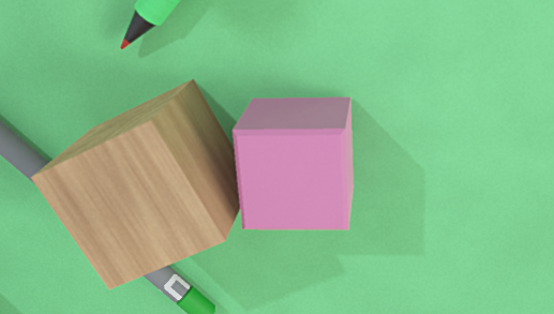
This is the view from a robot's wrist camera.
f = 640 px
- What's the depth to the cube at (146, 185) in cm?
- roughly 18.2 cm
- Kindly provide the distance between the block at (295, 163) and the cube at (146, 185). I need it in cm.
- roughly 4.1 cm
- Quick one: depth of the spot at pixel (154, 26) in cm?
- roughly 20.0 cm
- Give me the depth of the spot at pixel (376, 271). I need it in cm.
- roughly 22.8 cm
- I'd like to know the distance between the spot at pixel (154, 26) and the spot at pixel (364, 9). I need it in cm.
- roughly 6.5 cm
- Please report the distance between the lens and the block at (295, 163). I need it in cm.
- roughly 18.1 cm
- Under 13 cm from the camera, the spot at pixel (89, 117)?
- nope
